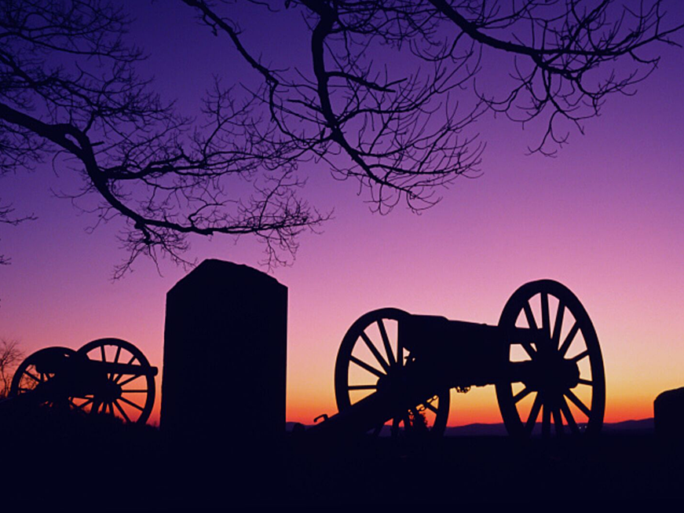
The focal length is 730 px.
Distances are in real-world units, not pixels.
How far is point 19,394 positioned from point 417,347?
7356 mm

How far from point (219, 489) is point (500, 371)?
9.88 ft

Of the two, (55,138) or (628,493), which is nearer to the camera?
(628,493)

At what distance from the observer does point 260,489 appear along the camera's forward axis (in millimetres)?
4623

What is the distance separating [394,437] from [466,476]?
2.37 m

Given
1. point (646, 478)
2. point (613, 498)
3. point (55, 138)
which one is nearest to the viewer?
point (613, 498)

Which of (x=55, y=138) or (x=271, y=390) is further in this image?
(x=55, y=138)

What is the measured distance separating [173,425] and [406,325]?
255 centimetres

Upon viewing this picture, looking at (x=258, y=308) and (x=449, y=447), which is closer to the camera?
(x=258, y=308)

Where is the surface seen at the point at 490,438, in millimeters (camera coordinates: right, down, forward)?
(1613, 1980, 7931)

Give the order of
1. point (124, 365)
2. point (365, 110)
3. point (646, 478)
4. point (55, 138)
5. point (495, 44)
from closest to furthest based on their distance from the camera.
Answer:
1. point (646, 478)
2. point (495, 44)
3. point (365, 110)
4. point (55, 138)
5. point (124, 365)

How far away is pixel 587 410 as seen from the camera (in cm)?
716

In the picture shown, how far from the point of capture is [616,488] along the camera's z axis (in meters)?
4.61

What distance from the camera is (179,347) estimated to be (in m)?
5.43

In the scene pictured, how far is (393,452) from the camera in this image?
22.7ft

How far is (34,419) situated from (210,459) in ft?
15.7

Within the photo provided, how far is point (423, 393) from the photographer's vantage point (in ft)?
22.1

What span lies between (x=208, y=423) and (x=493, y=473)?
6.83 ft

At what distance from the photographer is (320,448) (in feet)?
19.6

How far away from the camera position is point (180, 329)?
5.45 m

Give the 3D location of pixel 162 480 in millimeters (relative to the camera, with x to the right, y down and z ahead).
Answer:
(-1208, 1504, 4911)

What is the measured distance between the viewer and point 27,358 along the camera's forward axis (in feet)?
42.7

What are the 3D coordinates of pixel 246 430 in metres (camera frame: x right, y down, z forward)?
(-0.70, 1.28, 5.38)
